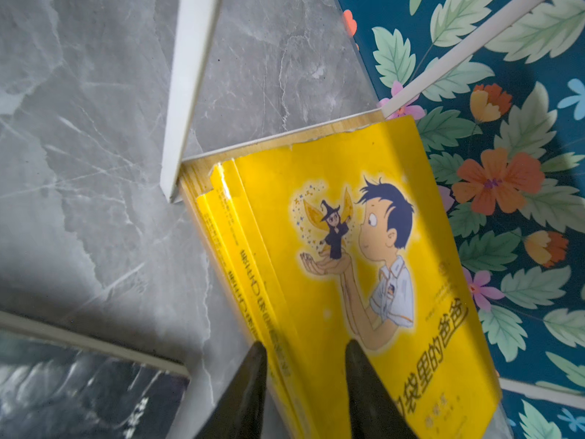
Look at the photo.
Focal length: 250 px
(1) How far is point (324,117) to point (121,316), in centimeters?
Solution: 22.1 cm.
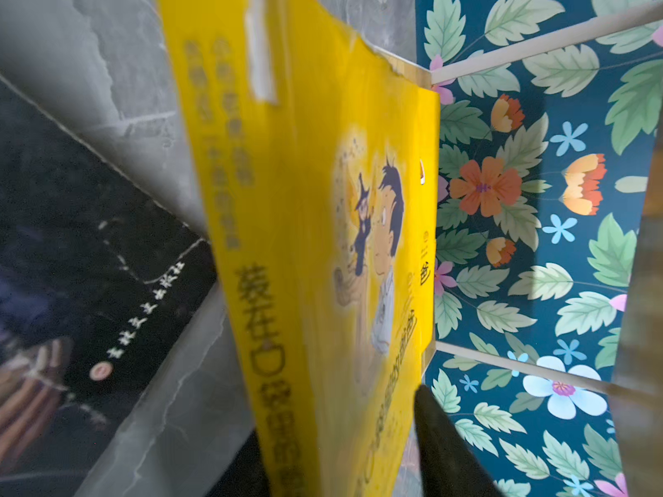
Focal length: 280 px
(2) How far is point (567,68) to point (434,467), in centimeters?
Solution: 37.3 cm.
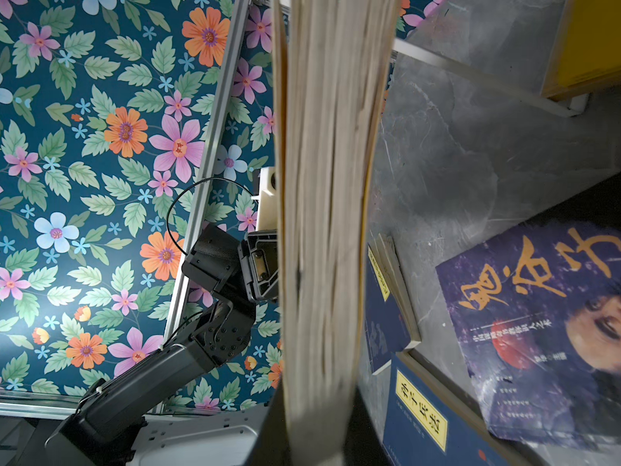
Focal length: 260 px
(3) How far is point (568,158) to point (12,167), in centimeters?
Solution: 99.0 cm.
